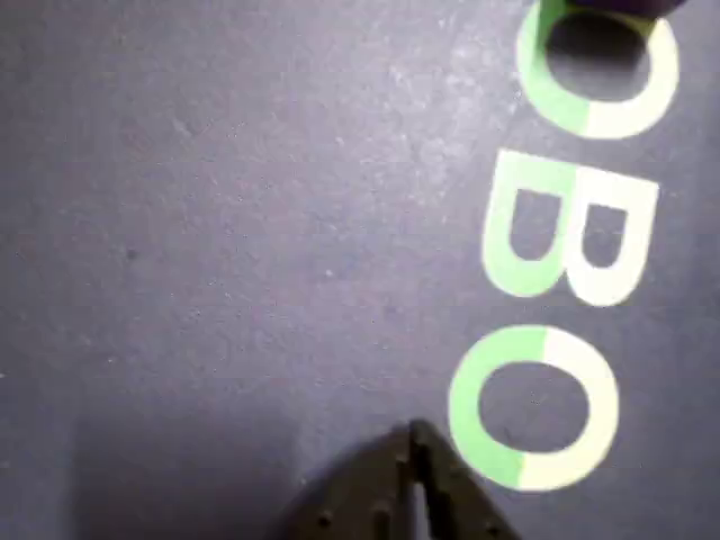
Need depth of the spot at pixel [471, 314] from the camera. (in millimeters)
105 mm.
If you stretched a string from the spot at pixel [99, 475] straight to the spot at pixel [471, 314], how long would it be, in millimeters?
103 mm.
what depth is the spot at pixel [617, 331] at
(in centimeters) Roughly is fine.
11 cm.
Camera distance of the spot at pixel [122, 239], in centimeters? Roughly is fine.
10 cm.
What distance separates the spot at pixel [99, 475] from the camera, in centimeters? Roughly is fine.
10 cm.
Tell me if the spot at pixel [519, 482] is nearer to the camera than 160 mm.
Yep.
